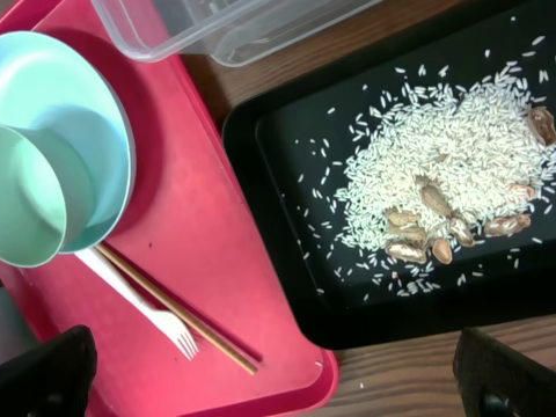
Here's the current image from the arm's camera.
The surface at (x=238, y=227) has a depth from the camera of 31 cm.
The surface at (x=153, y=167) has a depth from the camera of 31 cm.
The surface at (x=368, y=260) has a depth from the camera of 29 cm.
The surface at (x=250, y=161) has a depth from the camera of 27 cm.
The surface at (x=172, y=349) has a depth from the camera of 37 cm.
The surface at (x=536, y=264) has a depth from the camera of 25 cm.
